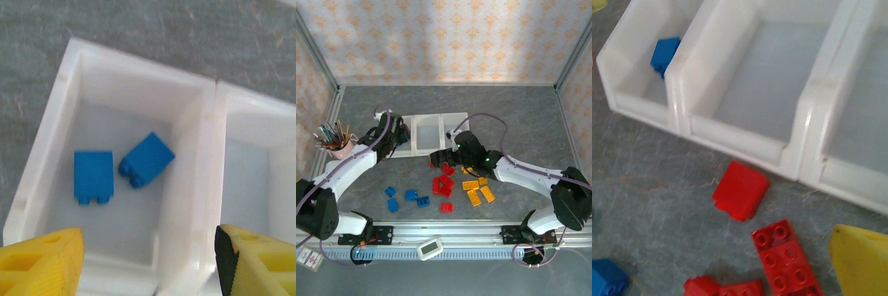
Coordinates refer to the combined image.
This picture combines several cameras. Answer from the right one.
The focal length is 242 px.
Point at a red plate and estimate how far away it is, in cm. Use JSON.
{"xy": [785, 256], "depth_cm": 17.7}
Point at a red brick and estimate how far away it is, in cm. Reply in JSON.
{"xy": [740, 189], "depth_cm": 19.9}
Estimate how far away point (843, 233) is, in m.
0.084
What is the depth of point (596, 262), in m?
0.246
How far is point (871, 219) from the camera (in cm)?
18.2
